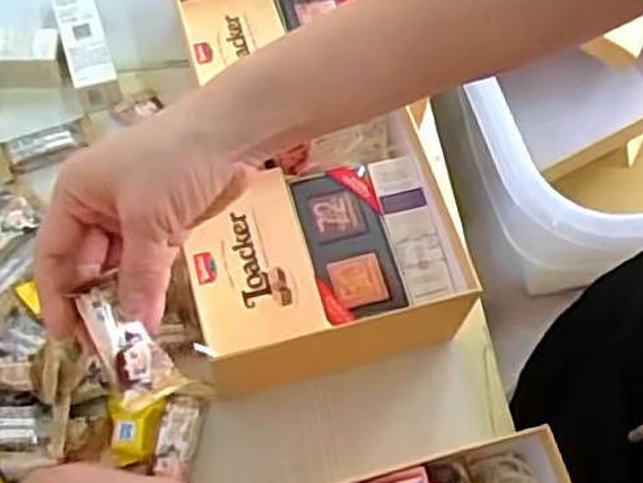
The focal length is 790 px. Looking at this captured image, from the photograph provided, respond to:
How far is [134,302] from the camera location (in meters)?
0.38

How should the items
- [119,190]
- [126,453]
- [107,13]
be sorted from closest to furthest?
[119,190]
[126,453]
[107,13]

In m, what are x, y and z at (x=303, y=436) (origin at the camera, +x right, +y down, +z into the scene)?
(-0.012, 0.129, 0.530)

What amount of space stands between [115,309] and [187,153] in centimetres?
8.8

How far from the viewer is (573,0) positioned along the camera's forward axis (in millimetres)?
333

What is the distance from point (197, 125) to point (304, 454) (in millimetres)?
259

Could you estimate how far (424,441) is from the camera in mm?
524

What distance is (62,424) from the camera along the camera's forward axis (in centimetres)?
48.1

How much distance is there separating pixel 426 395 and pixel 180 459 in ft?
0.55

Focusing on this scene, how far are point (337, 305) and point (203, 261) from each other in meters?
0.09

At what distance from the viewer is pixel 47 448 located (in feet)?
1.56

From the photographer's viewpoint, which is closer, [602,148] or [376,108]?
[376,108]

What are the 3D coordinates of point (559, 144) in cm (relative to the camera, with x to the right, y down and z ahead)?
(21.7, -8.9, 70.6)

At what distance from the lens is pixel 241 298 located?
48.0cm

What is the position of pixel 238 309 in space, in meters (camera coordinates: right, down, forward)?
(-0.049, 0.041, 0.474)

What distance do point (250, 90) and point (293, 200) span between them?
0.548ft

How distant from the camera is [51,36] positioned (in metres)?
0.61

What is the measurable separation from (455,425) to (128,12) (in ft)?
1.47

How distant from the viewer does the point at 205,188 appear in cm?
36.4

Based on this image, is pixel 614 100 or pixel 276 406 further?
pixel 614 100

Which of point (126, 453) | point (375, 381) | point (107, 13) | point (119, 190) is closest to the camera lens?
point (119, 190)

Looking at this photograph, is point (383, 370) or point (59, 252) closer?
point (59, 252)

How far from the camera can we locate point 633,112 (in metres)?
0.69
